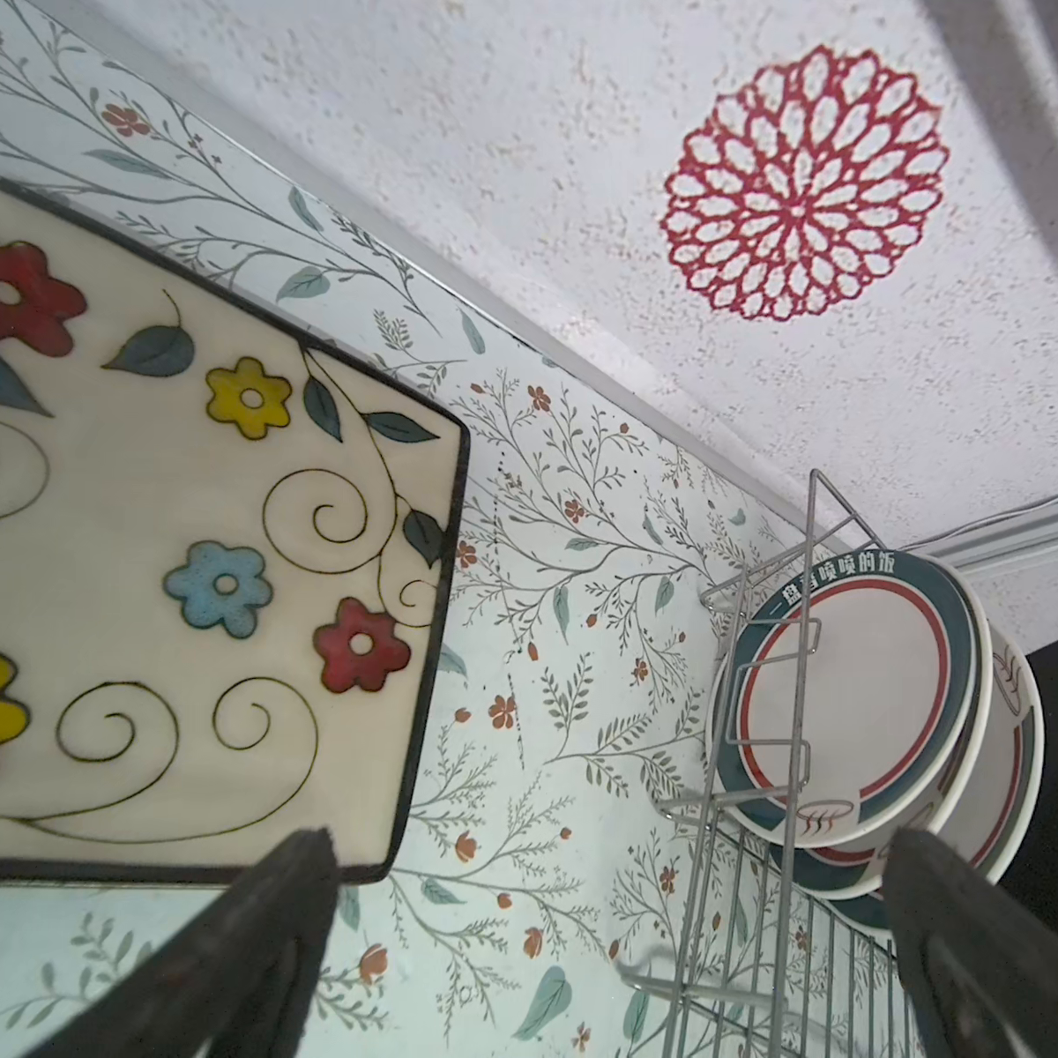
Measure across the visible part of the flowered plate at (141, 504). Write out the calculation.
True span ≈ 22.6 cm
Opposite edges: (138, 880), (142, 248)
Span in pixels = sqrt((142 - 138)^2 + (880 - 248)^2) = 632 px
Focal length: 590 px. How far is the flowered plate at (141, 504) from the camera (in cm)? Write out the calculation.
Distance = focal length * true span / span in pixels = 590 * 22.6 / 632 = 21.1 cm
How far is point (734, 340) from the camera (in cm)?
47.3
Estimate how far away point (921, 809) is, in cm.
27.9
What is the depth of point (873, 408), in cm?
52.7
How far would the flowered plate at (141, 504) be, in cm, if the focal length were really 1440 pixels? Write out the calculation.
Distance = focal length * true span / span in pixels = 1440 * 22.6 / 632 = 51.5 cm
